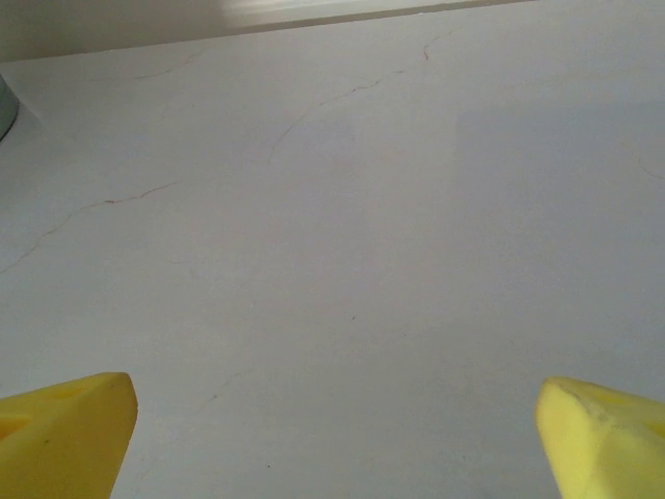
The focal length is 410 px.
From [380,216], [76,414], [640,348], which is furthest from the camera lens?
[380,216]

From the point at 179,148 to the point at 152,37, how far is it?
240 millimetres

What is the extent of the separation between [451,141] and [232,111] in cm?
16.6

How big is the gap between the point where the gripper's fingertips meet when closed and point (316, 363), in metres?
0.080

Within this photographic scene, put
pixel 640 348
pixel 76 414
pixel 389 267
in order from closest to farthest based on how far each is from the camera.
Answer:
pixel 76 414, pixel 640 348, pixel 389 267

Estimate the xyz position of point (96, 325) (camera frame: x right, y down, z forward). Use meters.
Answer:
(-0.118, 0.038, 0.204)

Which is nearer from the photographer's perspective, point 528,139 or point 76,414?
point 76,414

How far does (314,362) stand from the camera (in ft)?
0.567

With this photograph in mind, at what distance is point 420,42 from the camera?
0.332m

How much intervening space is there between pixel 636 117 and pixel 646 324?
5.53 inches

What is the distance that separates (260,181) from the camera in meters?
0.253

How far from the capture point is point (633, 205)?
19.7 cm

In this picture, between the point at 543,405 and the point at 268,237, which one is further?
the point at 268,237

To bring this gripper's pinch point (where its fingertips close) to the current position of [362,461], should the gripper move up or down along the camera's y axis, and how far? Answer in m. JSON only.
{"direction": "down", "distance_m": 0.042}

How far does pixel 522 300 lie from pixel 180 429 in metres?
0.152

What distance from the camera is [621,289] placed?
0.560 feet

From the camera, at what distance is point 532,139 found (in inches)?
9.33

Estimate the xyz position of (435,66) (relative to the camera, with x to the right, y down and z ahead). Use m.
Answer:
(0.079, -0.138, 0.305)

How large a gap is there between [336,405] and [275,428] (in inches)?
0.98

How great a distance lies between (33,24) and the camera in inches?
17.22

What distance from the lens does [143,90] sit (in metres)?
0.358

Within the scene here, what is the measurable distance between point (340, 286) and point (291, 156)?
10.8 centimetres

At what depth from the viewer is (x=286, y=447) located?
15.3cm

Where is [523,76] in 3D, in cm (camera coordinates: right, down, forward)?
(13.2, -11.9, 27.8)

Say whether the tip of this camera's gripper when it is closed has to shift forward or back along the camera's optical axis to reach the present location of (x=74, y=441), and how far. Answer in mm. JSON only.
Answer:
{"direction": "back", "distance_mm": 19}

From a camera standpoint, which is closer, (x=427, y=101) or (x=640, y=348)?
(x=640, y=348)

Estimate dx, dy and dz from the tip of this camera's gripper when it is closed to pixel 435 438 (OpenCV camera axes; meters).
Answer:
(0.037, 0.035, 0.053)
